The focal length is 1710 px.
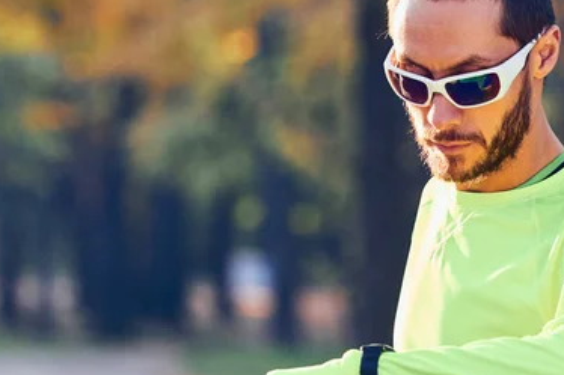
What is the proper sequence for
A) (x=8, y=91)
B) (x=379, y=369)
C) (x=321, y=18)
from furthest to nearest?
1. (x=8, y=91)
2. (x=321, y=18)
3. (x=379, y=369)

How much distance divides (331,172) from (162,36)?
3.91 m

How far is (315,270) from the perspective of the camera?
213 feet

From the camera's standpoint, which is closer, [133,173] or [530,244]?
[530,244]

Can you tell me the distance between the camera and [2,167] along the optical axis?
117 ft

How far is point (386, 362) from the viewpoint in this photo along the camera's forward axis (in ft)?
7.95

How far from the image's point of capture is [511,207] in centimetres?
273

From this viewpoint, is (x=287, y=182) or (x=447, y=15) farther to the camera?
(x=287, y=182)

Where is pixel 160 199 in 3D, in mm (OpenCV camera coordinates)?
(-2808, 280, 39733)

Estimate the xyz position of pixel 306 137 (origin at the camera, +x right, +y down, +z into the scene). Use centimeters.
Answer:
(40, -80, 2744)

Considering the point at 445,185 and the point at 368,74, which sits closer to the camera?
the point at 445,185

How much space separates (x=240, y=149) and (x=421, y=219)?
2795cm

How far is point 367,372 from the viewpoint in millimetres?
2437

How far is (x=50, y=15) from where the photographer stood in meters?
20.5

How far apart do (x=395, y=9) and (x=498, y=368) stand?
643mm

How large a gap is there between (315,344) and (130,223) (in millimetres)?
6269

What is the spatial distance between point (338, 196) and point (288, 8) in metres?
9.61

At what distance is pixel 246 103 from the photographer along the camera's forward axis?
28.9 m

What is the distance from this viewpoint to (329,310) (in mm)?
57986

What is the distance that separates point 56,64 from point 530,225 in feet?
99.2

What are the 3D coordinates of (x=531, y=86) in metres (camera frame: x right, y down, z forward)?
(0.40, -0.16, 2.71)

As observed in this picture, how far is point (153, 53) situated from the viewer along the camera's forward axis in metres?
26.9

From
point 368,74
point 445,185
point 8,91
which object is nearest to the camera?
point 445,185
